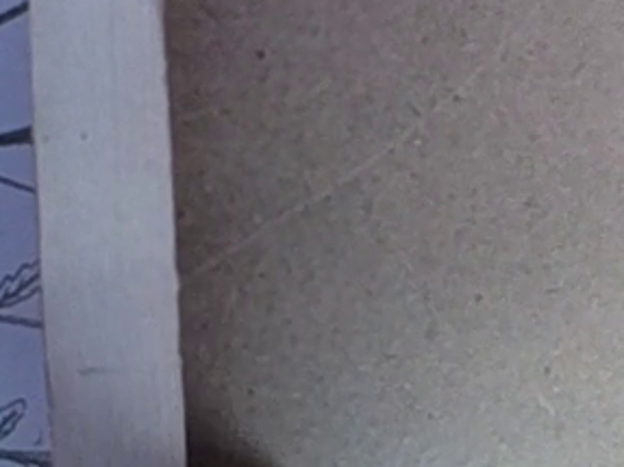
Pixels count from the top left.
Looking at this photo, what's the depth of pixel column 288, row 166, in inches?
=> ~4.1 in.
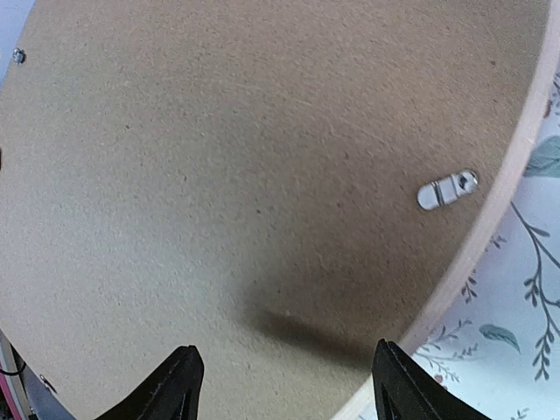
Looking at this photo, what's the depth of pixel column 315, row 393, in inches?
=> ~4.4 in.
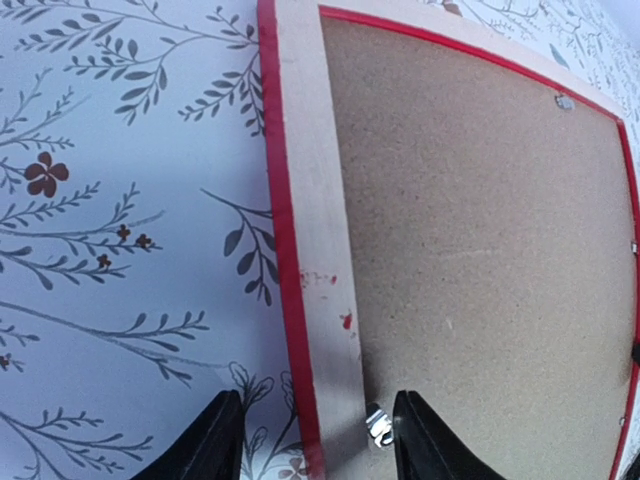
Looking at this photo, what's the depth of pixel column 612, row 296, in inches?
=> ~7.2 in.
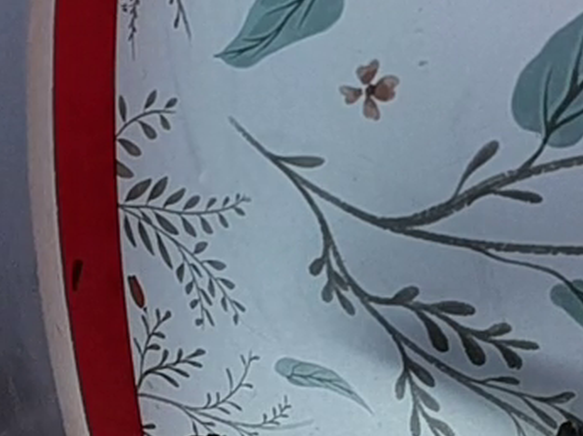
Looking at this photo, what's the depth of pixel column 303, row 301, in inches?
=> ~4.8 in.
